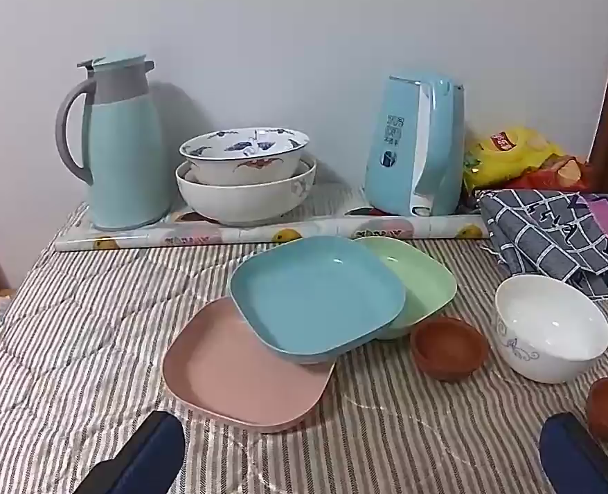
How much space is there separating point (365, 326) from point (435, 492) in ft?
0.494

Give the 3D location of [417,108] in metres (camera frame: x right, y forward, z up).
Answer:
(0.144, 0.527, 0.186)

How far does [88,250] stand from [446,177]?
1.665ft

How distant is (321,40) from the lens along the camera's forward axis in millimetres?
605

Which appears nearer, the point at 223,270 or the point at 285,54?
the point at 223,270

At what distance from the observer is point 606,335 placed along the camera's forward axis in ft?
1.045

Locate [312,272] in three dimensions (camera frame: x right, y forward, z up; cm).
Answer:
(0.9, 42.5, -2.5)

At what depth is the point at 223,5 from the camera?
1.859 ft

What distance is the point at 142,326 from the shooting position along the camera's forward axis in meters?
0.420

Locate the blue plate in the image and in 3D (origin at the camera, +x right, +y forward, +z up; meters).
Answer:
[317, 293], at (0.013, 0.403, -0.044)

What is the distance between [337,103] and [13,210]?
63.5 cm

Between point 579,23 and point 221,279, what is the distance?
749 millimetres

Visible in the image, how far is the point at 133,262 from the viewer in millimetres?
517

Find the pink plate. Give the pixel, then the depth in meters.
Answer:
[239,374], 0.361 meters

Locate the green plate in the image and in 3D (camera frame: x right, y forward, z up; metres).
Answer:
(419,281), at (0.130, 0.467, -0.038)

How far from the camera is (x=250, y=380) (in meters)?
0.356

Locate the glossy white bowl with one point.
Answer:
[551, 327]

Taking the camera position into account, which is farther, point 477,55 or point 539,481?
point 477,55

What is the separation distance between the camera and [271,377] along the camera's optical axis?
1.171 ft

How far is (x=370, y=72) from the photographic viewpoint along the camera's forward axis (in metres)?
0.636

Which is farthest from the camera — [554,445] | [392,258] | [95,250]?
[95,250]
